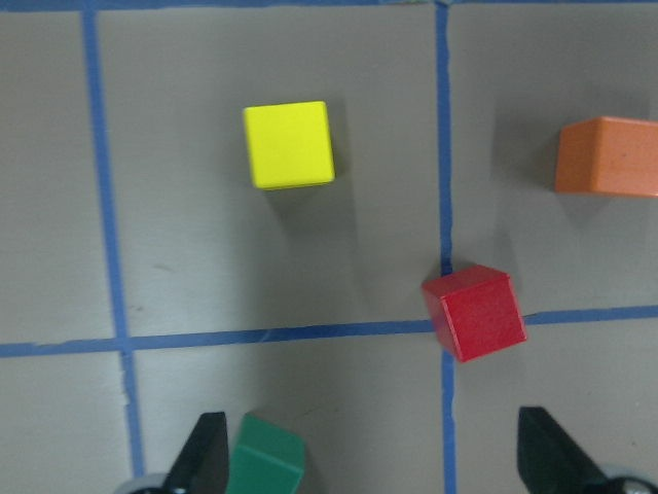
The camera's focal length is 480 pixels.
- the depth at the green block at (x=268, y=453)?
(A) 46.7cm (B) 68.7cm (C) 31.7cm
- C
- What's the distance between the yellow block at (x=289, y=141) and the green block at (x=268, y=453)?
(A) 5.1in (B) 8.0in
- B
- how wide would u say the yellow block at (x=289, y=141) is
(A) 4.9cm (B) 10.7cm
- A
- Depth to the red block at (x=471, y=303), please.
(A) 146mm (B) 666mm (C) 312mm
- C
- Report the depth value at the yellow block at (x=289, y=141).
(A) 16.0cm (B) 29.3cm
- B
